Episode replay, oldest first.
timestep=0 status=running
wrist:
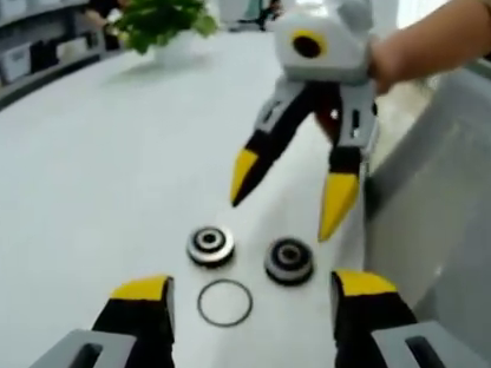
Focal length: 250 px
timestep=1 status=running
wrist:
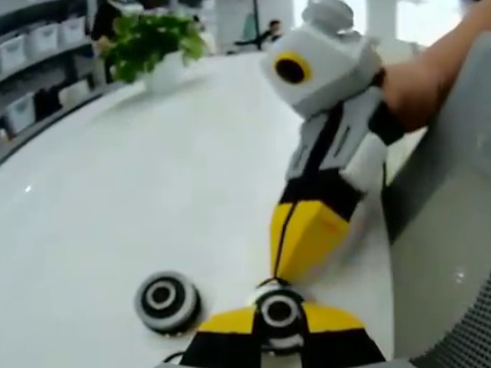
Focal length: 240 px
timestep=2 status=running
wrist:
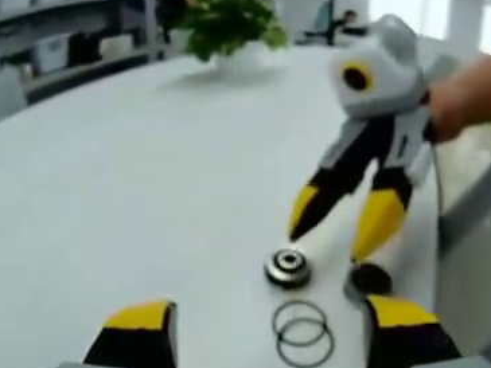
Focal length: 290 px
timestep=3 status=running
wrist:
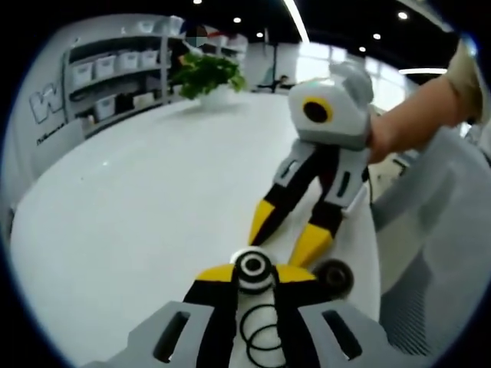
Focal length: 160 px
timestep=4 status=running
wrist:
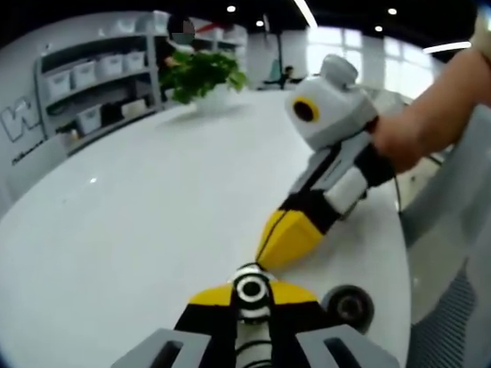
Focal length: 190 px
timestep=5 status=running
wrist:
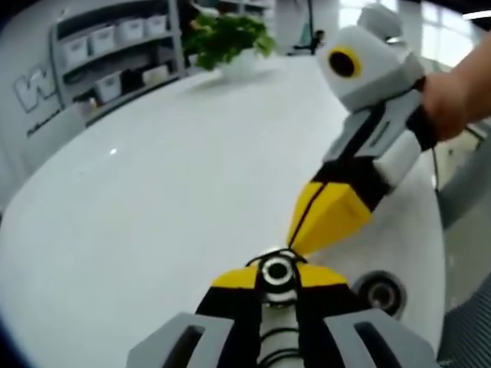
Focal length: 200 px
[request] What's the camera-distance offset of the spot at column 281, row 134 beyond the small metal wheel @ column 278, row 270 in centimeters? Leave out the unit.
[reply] 18.6
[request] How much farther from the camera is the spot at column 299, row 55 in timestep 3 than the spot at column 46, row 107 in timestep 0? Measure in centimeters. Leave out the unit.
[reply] 257.9
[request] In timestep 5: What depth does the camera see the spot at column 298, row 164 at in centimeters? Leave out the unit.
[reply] 24.1
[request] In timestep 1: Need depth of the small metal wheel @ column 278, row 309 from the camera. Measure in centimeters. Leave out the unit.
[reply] 12.1
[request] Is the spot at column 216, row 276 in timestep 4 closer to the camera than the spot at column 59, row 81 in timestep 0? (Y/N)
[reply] Y.
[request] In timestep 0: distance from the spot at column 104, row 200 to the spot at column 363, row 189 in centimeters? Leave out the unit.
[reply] 34.4
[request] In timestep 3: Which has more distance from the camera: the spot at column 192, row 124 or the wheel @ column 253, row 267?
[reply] spot at column 192, row 124
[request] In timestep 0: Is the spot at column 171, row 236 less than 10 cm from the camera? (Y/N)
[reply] N.
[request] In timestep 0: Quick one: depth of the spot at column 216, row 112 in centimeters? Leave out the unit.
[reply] 47.0
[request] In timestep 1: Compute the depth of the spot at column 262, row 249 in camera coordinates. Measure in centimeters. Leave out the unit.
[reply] 18.4
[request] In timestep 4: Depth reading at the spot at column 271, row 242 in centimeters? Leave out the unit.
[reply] 12.9
